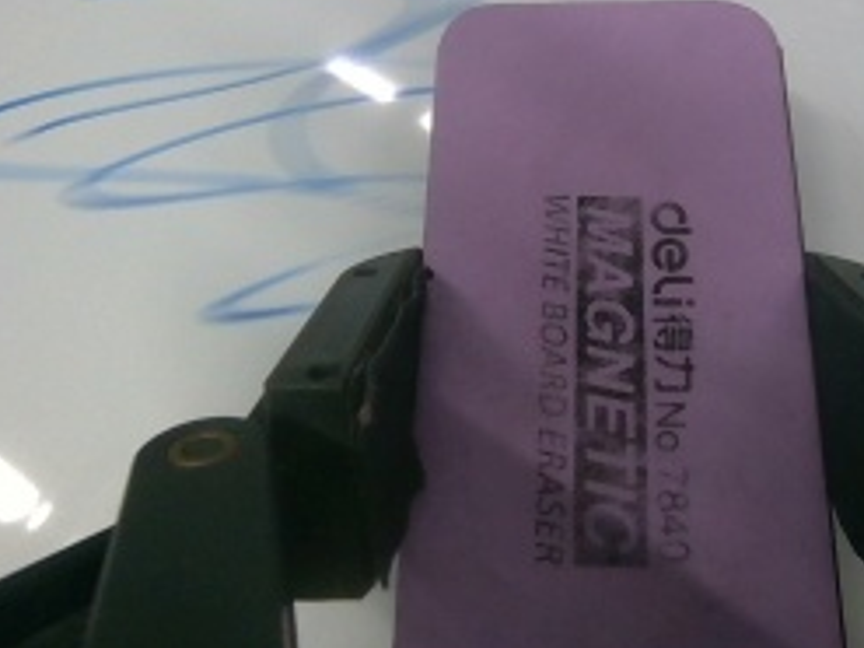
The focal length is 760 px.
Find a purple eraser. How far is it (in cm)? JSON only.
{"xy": [620, 544], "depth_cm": 7.9}
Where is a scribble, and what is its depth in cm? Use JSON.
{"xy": [120, 138], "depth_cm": 14.3}
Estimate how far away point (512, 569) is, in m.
0.079
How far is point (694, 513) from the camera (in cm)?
8.0
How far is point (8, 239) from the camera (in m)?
0.137
